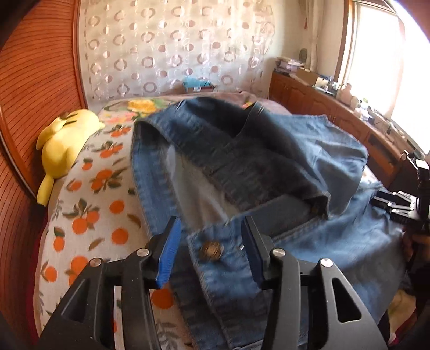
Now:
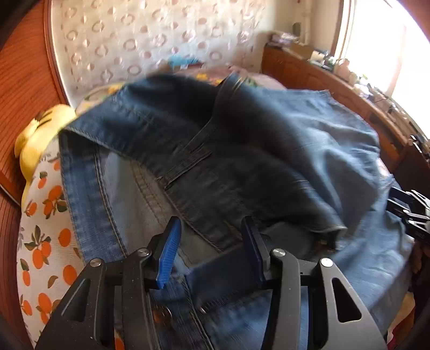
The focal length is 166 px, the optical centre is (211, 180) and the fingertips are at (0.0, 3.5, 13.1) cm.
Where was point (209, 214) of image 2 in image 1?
[241, 190]
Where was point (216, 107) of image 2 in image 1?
[245, 123]
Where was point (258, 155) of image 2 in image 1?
[272, 155]
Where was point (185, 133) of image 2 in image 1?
[221, 140]
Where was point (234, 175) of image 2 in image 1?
[256, 168]
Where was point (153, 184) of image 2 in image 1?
[198, 172]
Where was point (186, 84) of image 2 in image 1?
[225, 105]
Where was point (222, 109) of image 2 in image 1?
[249, 126]
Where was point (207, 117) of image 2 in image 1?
[239, 131]
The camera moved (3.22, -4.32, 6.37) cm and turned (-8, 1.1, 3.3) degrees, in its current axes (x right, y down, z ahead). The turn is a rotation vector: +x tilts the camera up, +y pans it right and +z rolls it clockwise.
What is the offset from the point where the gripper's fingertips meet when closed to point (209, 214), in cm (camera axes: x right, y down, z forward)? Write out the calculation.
Same point in image 1: (241, 190)
Lens distortion: small
Corrected for the turn = (241, 190) rotated by (8, -1.1, -3.3) degrees = (238, 165)
Shift in y = 165 − 214 = -49 px
Pixels from centre = 165 − 180 = -15 px
Depth = (focal length × move down − pixels from centre × move ahead) / shift = (166 × (-4.32) − (-15) × 6.37) / (-49) = (-717.12 − (-95.55)) / (-49) = -621.57 / (-49) = 12.7 cm
Right of the camera = (x − centre x) × depth / focal length = (209 − 211) × 12.7 / 166 = -0.2 cm
Down from the camera = (y − centre y) × depth / focal length = (214 − 180) × 12.7 / 166 = 2.6 cm
Offset = (right, down, depth) − fingertips = (-0.2, 2.6, 12.7) − (0.0, 3.5, 13.1) = (-0.2, -0.9, -0.4) cm
Would the fingertips close on that exact spot? yes
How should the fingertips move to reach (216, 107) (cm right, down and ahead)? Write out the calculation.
Same point in image 1: (245, 123)
Lens distortion: too large to triangulate
Estimated depth ≈ 14.4 cm
Right of the camera ≈ 0.5 cm
Down from the camera ≈ -6.8 cm
Offset = (right, down, depth) − fingertips = (0.5, -6.8, 14.4) − (0.0, 3.5, 13.1) = (0.5, -10.3, 1.3) cm
Would the fingertips close on that exact spot? no
